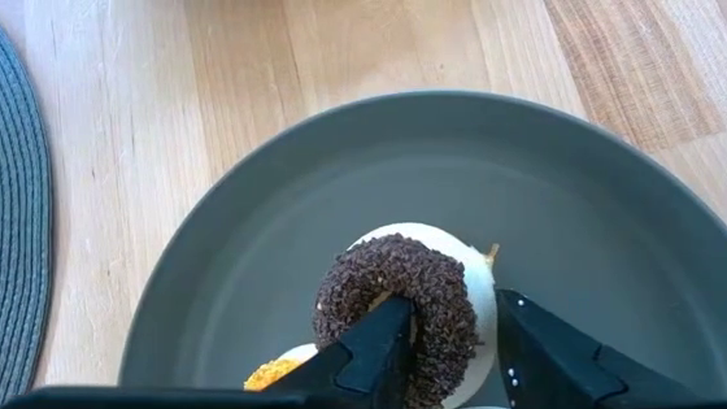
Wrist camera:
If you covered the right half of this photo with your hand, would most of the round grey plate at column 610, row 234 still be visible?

no

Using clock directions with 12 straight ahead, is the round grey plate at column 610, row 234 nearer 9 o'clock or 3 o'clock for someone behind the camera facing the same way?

3 o'clock

